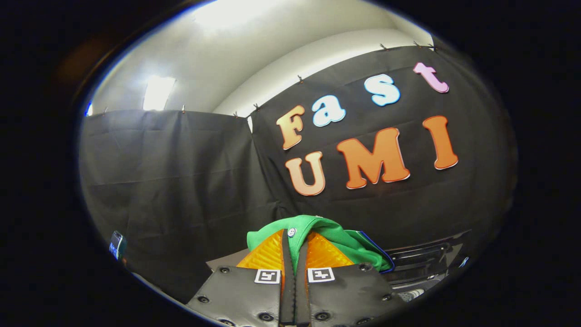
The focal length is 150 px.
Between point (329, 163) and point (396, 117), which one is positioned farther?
point (329, 163)

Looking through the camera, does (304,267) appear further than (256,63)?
No

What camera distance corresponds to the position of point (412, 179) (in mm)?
597

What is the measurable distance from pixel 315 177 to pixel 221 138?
902 millimetres

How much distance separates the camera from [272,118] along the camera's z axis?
4.409ft

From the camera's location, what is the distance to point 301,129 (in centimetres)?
110.8

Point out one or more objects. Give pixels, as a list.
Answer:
- green fabric garment (333, 234)
- bright light panel (156, 93)
- small white button (291, 231)
- dark glossy washing machine panel (422, 261)

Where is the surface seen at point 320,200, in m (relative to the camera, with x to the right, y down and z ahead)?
(0.189, 0.257, 1.036)

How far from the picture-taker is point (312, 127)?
1.034 metres

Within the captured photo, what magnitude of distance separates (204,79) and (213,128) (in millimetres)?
1165

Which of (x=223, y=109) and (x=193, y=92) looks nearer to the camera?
(x=193, y=92)

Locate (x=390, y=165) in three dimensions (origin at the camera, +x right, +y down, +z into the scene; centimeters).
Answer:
(51.7, -2.9, 68.0)

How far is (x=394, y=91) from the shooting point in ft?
2.021

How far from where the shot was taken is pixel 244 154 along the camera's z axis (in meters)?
1.303

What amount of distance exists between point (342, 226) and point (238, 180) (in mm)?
905

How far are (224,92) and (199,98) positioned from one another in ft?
1.373

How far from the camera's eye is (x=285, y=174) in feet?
4.143

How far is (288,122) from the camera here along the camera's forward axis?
3.921ft
